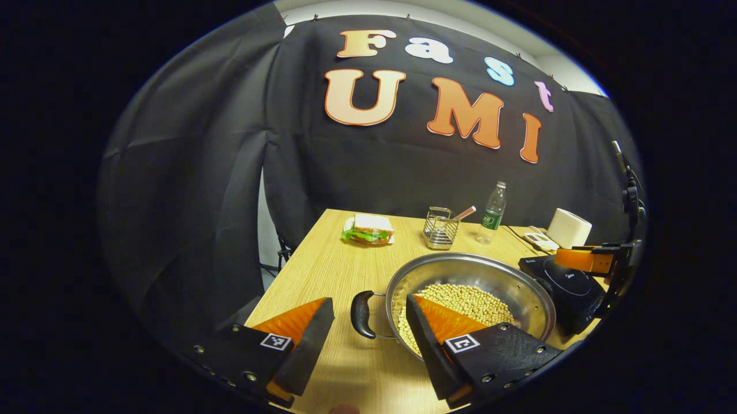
The range from the camera to the spot at pixel 288,190 is 0.730 m.
The scene depth at the spot at pixel 433,200 is 0.735 m.
In this image, the depth of the spot at pixel 346,123 is roughly 0.633 m.
The range from the camera to the spot at pixel 240,284 is 0.566 m.
Between the spot at pixel 326,234 and the spot at pixel 389,345, the one that lies farther from the camera is the spot at pixel 326,234.
Relative to the camera, the spot at pixel 342,86 sits at a depth of 0.568 m.
The distance separating the spot at pixel 342,86 and the spot at pixel 288,190 is roughly 0.544 m.
